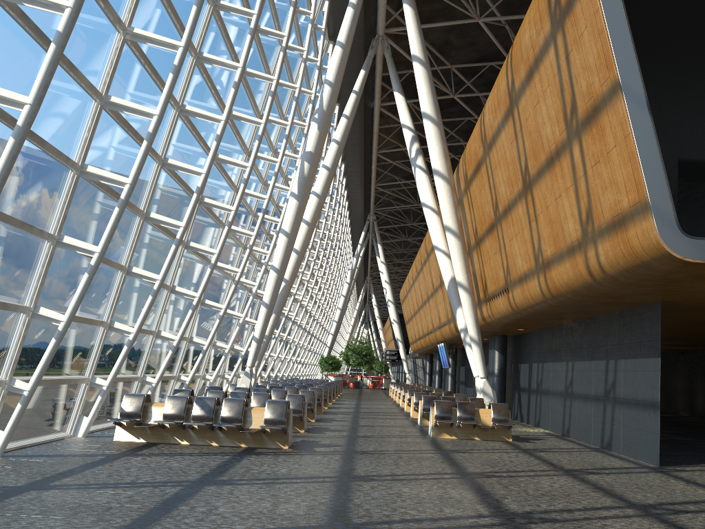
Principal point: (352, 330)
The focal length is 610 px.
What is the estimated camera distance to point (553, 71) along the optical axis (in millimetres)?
9731

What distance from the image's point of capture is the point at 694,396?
29358mm

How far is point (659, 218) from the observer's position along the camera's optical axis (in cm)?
769

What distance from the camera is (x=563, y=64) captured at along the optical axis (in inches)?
367

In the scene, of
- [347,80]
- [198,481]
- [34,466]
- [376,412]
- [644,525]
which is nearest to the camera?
[644,525]

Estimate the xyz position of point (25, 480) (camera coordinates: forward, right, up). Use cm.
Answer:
(730, -394, -180)

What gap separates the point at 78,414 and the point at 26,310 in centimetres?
334

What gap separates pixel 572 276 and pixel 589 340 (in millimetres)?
4482

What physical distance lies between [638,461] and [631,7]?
837 centimetres

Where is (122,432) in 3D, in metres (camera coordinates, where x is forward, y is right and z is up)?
(11.31, -4.29, -1.91)

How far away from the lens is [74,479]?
751cm

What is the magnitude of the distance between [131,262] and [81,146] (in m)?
3.28

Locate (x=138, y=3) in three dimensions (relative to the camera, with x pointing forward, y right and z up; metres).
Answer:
(9.32, -3.29, 5.01)

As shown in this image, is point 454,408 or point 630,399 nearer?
point 630,399

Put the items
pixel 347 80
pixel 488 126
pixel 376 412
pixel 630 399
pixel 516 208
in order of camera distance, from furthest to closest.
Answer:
pixel 347 80, pixel 376 412, pixel 488 126, pixel 516 208, pixel 630 399

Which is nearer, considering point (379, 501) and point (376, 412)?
point (379, 501)

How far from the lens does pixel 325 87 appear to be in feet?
58.1

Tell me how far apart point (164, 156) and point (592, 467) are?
9848 millimetres

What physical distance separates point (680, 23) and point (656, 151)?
5610 mm

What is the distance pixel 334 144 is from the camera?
22153mm

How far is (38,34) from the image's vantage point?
735cm

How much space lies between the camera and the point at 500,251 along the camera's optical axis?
15.3 m

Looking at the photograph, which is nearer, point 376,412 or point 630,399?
point 630,399
